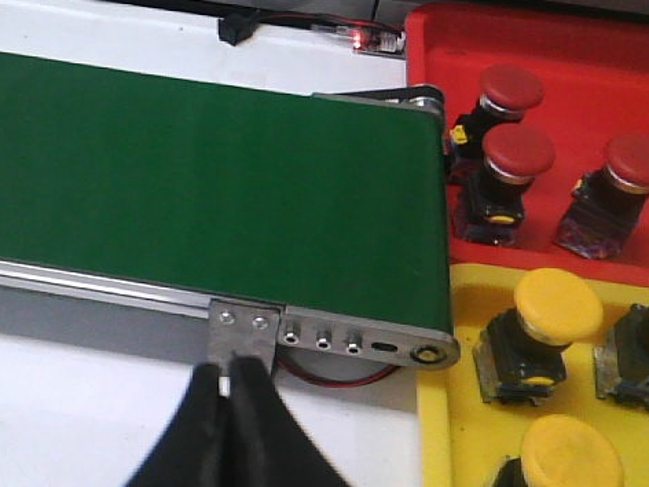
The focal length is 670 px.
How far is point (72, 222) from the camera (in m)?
0.335
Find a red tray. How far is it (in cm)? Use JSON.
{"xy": [601, 69], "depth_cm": 53.0}
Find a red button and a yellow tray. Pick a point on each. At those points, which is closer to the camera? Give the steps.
Red button: pixel (509, 85), depth ≈ 40.1 cm
Yellow tray: pixel (469, 434), depth ≈ 34.1 cm
Depths: 34.1 < 40.1
Closer to the camera: yellow tray
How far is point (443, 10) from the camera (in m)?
0.524
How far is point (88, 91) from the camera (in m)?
0.395
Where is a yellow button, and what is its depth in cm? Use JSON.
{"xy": [571, 465], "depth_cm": 25.7}
